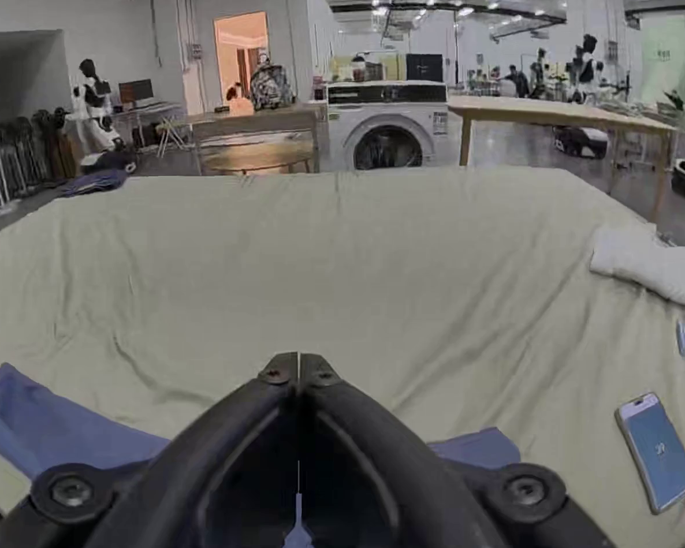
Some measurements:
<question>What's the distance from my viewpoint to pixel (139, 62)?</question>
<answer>approx. 4.43m</answer>
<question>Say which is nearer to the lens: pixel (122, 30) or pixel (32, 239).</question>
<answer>pixel (32, 239)</answer>
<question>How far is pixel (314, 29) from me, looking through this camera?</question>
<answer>approx. 5.42m</answer>
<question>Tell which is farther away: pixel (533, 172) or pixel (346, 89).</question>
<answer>pixel (346, 89)</answer>
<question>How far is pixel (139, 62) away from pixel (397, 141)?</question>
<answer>approx. 5.96m</answer>
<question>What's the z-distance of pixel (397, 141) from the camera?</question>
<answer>approx. 1.53m</answer>
